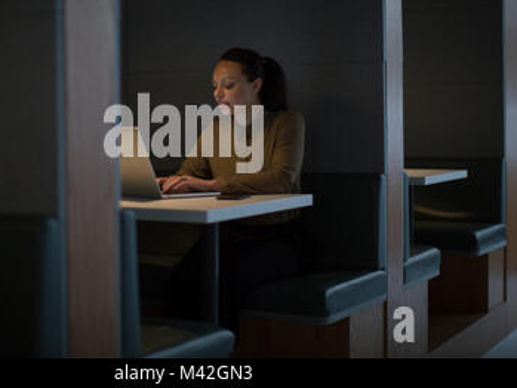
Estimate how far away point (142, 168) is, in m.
2.81
